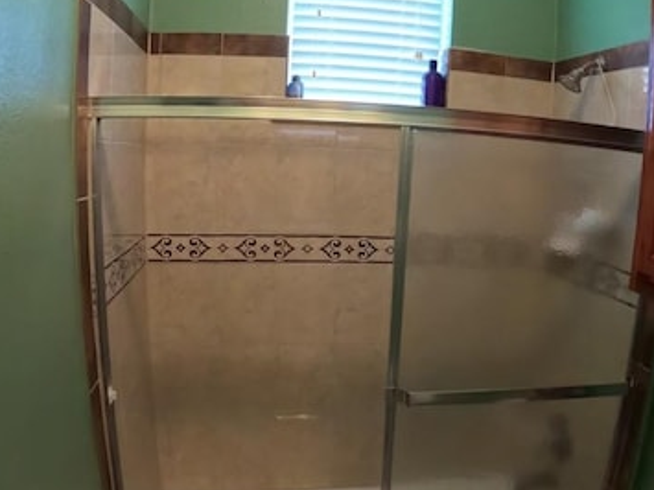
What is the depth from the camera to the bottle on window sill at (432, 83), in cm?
216.8
